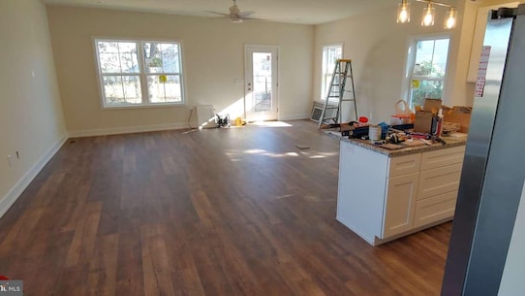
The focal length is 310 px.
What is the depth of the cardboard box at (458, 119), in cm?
302.9
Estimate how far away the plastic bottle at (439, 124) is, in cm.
267.0
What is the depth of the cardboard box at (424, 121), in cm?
275.8
